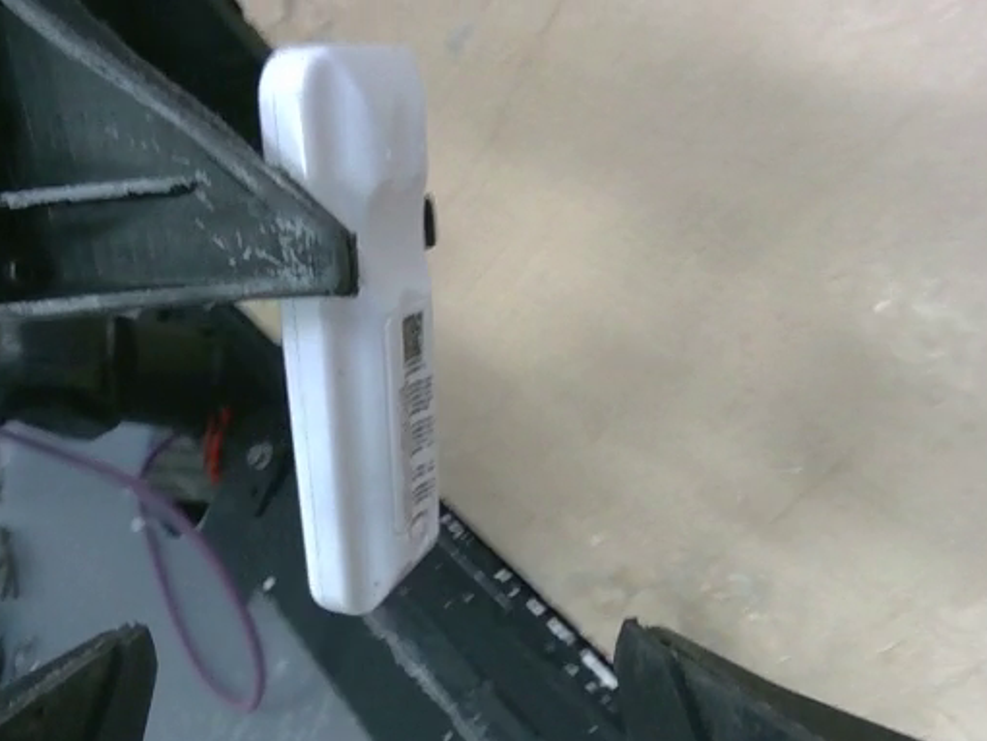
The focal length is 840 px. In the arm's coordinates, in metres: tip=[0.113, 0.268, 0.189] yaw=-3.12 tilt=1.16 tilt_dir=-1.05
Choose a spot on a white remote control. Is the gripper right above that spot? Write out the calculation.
White remote control: at (343, 95)
Spot straight below the gripper: (798, 601)
Gap right in the image ≈ -0.007 m
Gap up in the image ≈ 0.101 m
Image right, in the arm's axes = (cos(yaw), sin(yaw)) = (cos(-3.12), sin(-3.12)) = (-1.000, -0.022)
Image up, in the arm's axes = (-sin(yaw), cos(yaw)) = (0.022, -1.000)
Move = gap right × image right + gap up × image up = -0.007 × (-1.000, -0.022) + 0.101 × (0.022, -1.000) = (0.009, -0.101) m
Target = tip + move = (0.113, 0.268) + (0.009, -0.101) = (0.122, 0.167) m
Distance to move = √(0.009² + (-0.101)²) = 0.101 m
Lined up (within 0.02 m)? 0.101 ≥ 0.02, so no
